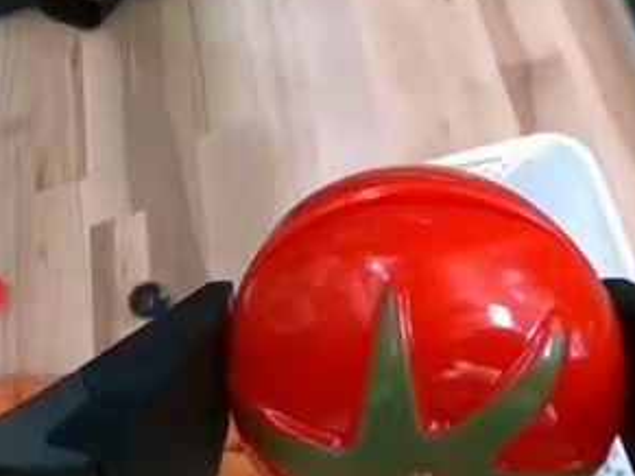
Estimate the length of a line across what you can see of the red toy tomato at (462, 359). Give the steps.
True size ≈ 5.0 cm
Edges: (230, 359), (622, 359)
Apparent size = 622 − 230 = 392 px
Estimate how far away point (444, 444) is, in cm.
8.4
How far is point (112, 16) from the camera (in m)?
0.581
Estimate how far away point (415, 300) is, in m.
0.082
